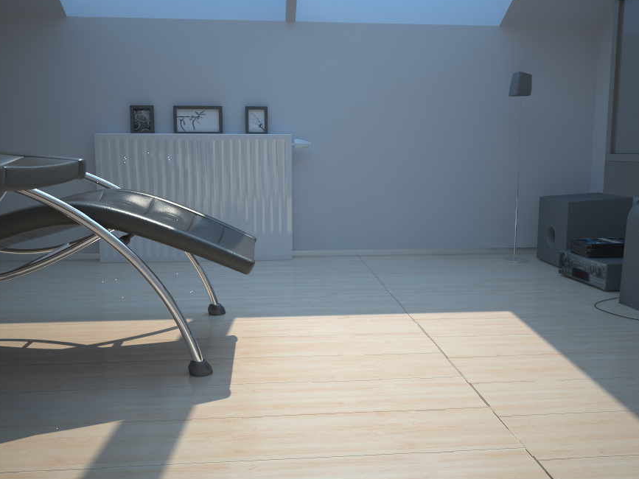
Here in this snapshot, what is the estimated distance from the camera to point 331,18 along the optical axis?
4.14 metres

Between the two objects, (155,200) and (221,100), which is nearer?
(155,200)

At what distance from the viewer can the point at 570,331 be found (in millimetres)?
2571

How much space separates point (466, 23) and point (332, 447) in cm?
337

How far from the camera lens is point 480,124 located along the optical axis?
4.31m

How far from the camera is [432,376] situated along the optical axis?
2.07 m

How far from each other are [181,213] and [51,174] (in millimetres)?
1156

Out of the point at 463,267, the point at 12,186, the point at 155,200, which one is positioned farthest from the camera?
the point at 463,267

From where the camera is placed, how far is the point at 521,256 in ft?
14.3

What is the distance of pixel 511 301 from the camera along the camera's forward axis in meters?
3.08

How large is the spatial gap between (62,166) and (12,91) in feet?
9.61

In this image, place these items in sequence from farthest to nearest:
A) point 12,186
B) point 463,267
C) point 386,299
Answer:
point 463,267, point 386,299, point 12,186

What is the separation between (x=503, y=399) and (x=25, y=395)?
1392 millimetres

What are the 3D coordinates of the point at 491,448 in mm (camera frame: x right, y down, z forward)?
(415, 505, 1576)

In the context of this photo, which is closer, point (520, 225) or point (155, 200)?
point (155, 200)

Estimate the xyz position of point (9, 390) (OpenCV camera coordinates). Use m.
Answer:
(-0.92, 0.45, 1.96)

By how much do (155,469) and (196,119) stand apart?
294cm

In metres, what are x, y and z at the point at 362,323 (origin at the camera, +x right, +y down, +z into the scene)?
(0.18, 0.35, 2.70)

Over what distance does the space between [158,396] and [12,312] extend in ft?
4.29

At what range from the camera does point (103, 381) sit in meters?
2.04

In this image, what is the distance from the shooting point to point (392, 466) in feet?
4.90

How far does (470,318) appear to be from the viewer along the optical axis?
2764 millimetres

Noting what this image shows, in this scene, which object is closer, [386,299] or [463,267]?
[386,299]
